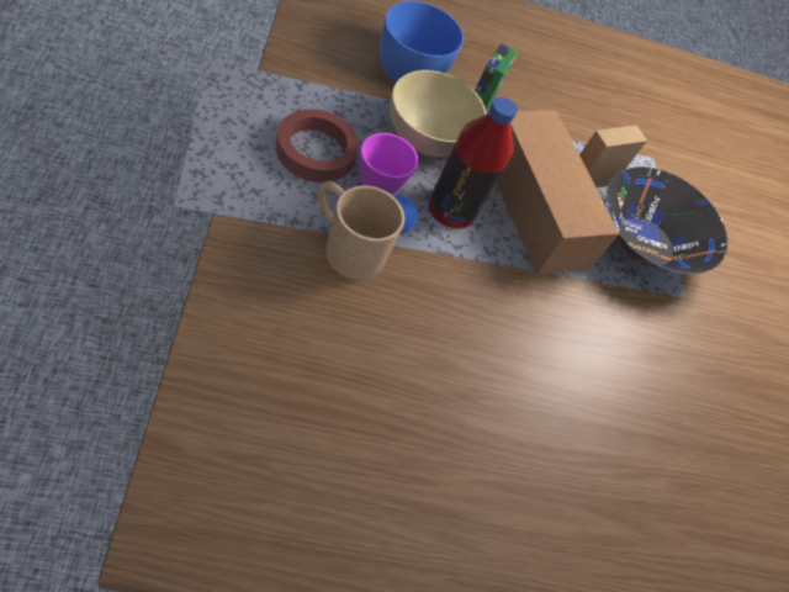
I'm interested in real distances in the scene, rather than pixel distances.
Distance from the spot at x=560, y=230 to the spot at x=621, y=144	191 mm
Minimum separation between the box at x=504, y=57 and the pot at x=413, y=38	49 mm
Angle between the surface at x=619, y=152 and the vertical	0 degrees
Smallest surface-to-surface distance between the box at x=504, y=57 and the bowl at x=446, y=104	9 mm
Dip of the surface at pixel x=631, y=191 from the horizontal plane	48 degrees
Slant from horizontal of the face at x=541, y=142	0 degrees
